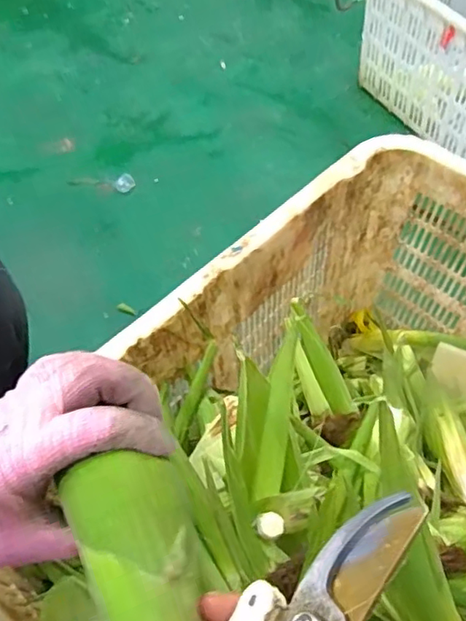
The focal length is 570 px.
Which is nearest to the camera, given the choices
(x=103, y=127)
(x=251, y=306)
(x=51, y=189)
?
(x=251, y=306)

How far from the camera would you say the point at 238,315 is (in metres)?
0.653

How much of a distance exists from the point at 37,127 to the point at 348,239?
929 mm

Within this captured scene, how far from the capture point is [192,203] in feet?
3.917

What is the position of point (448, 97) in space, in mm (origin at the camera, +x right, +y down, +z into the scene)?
(447, -437, 1169)

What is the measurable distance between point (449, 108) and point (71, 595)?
112.9cm

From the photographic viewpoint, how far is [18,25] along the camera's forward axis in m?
1.603

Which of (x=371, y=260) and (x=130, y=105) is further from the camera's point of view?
(x=130, y=105)

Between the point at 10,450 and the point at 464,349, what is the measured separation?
698mm

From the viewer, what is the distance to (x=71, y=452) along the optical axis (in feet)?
0.901

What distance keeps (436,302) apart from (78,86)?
42.35 inches

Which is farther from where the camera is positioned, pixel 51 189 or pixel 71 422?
pixel 51 189

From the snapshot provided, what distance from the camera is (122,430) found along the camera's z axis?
0.274 meters

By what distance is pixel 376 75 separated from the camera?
1.328 metres

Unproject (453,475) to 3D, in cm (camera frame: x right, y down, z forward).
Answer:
(24.0, 17.9, 58.8)

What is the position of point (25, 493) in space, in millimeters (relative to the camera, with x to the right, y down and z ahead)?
(-103, 92, 287)

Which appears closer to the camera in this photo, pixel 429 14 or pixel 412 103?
pixel 429 14

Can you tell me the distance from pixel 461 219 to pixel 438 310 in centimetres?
16.0

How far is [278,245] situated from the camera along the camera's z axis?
0.636m

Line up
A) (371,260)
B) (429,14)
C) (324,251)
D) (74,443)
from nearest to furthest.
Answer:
(74,443) → (324,251) → (371,260) → (429,14)

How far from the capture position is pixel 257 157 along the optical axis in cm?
126.8

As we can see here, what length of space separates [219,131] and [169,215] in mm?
269

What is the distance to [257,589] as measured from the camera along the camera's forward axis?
0.226 metres
